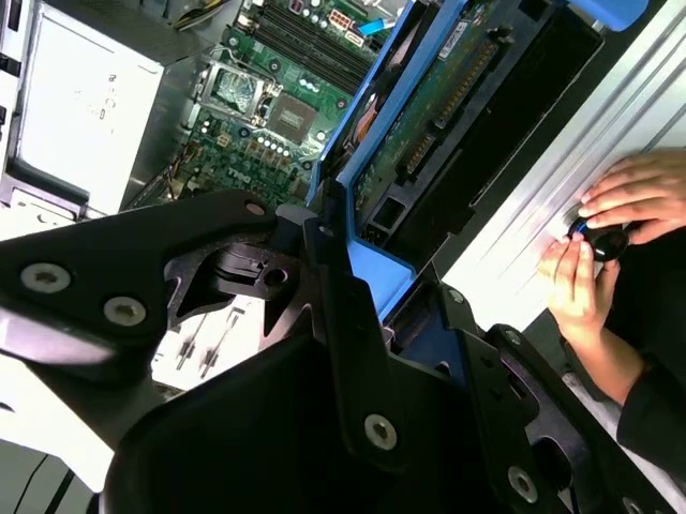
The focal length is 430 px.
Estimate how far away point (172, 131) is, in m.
0.391
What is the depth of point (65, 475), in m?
1.135
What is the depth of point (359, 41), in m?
0.395
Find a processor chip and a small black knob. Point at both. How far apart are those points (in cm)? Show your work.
Processor chip: pixel (292, 118), depth ≈ 43.3 cm
Small black knob: pixel (608, 241), depth ≈ 48.9 cm
Difference across the image ≈ 38.2 cm
Depth difference = 48.9 - 43.3 = 5.6 cm
Distance = sqrt(difference across the image^2 + depth difference^2) = sqrt(38.2^2 + 5.6^2) = 38.6 cm
